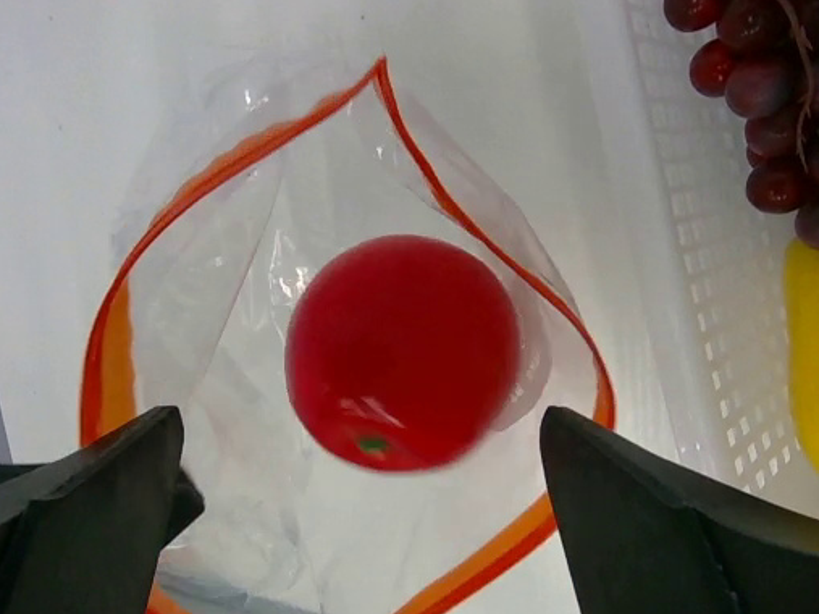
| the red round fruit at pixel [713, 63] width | 1.5 cm. |
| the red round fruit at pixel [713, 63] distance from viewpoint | 21.8 cm. |
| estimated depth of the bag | 48.2 cm. |
